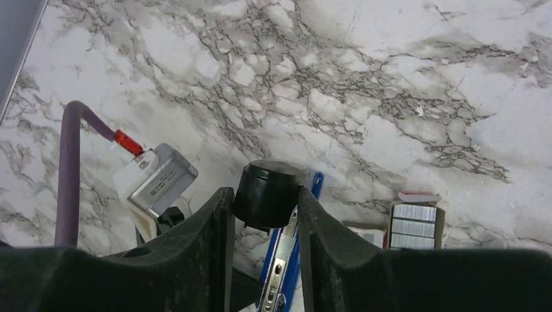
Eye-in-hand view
For this image, determine the depth of the surface at (536, 149). Roughly is fine. -> 24cm
Estimate depth: the staple box at (411, 227). Roughly is fine. -> 26cm
The surface at (536, 149) from the staple box at (411, 227), distance? Roughly is fine. -> 12cm
The surface at (468, 142) to the surface at (345, 86), how far? Roughly is fine. -> 12cm
What's the camera depth reading for the surface at (223, 262)? Roughly is fine. -> 11cm
Please tell me whether the surface at (281, 64) or the surface at (468, 142) is farther from the camera. -> the surface at (281, 64)
